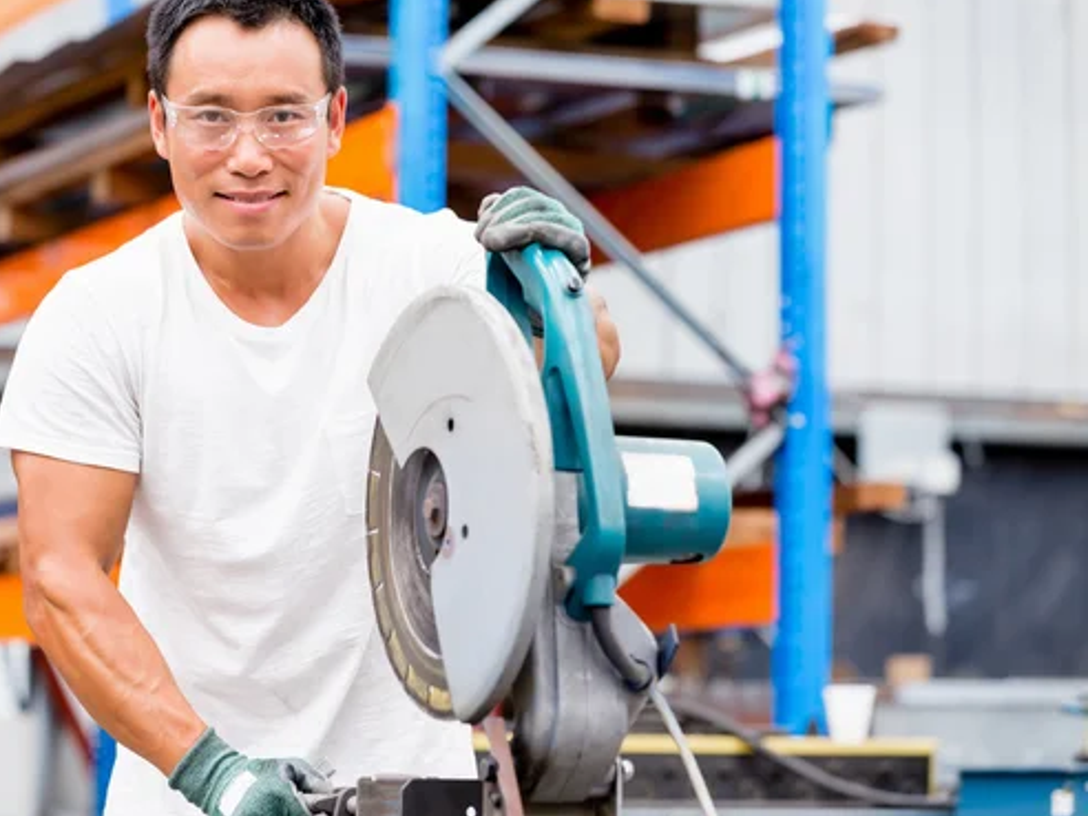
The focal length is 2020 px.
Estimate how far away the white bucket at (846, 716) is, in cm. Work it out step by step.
Edge pixels: (850, 683), (850, 743)
True size ~ 13.6 cm
Apparent size = 743 - 683 = 60 px
Distance from the camera = focal length * true size / apparent size = 2020 * 13.6 / 60 = 457.9 cm
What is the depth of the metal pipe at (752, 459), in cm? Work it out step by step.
Edge pixels: (772, 421), (733, 488)
True size ~ 19.9 cm
Apparent size = sqrt((772 - 733)**2 + (488 - 421)**2) = 78 px
Distance from the camera = focal length * true size / apparent size = 2020 * 19.9 / 78 = 515.4 cm
